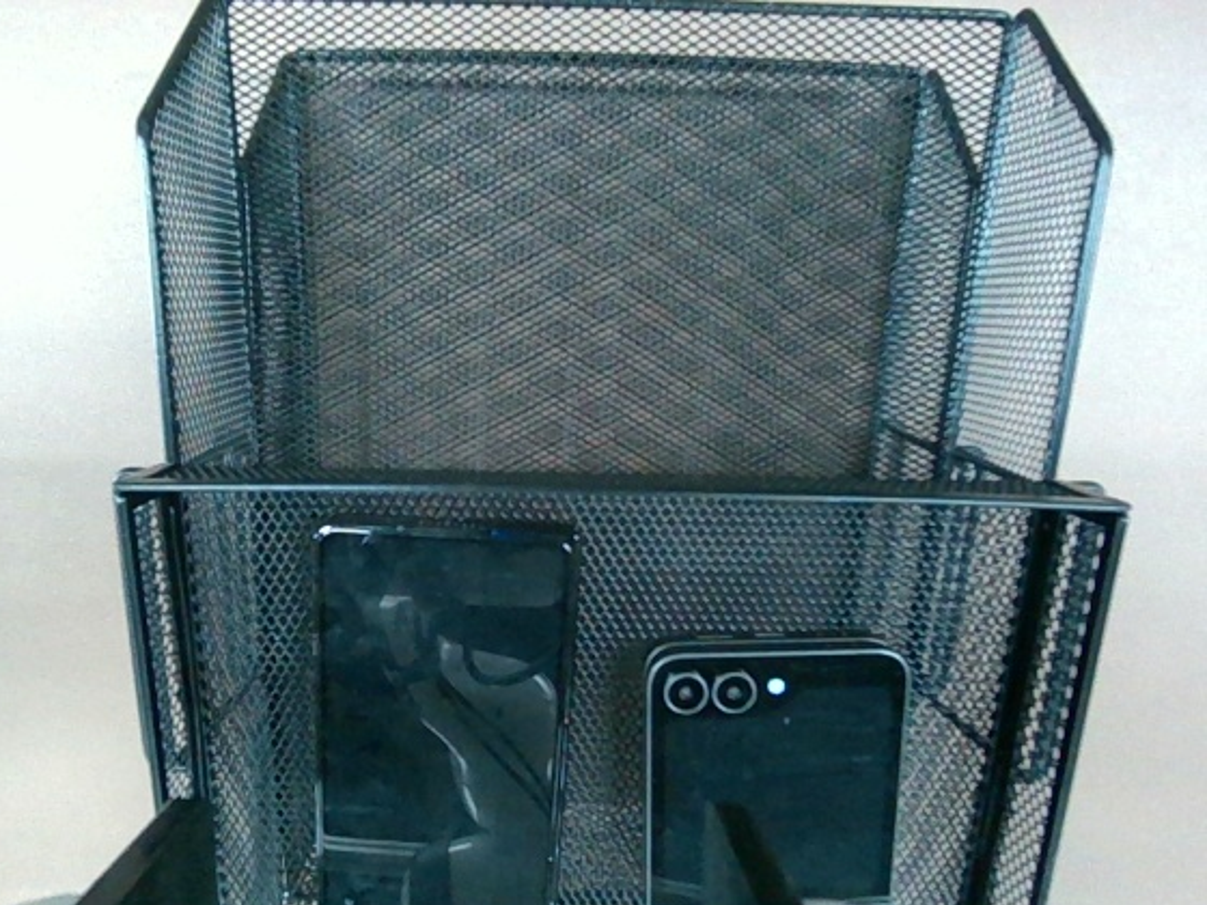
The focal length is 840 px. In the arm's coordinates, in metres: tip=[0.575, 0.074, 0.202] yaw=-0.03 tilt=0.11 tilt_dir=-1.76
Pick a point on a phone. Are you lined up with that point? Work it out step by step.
Phone: at (447, 623)
Spot straight below the gripper: (485, 678)
Offset right in the image ≈ -0.010 m
Offset up in the image ≈ 0.016 m
Image right, in the arm's axes = (cos(yaw), sin(yaw)) = (cos(-0.03), sin(-0.03)) = (1.000, -0.030)
Image up, in the arm's axes = (-sin(yaw), cos(yaw)) = (0.030, 1.000)
Move = offset right × image right + offset up × image up = -0.010 × (1.000, -0.030) + 0.016 × (0.030, 1.000) = (-0.010, 0.016) m
Target = tip + move = (0.575, 0.074) + (-0.010, 0.016) = (0.565, 0.090) m
Length of the move = √((-0.010)² + 0.016²) = 0.019 m
Lined up (within 0.02 m)? 0.019 < 0.02, so yes
